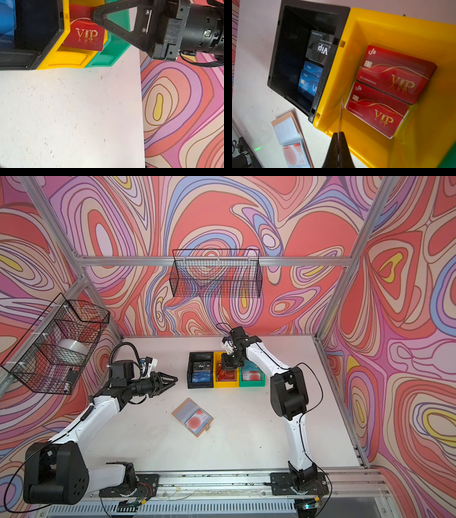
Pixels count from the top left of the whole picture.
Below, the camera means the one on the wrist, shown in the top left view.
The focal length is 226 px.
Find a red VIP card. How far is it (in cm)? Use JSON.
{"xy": [85, 35], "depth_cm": 31.3}
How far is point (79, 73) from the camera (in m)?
0.438
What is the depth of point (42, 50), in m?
0.266
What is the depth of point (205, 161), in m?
0.753
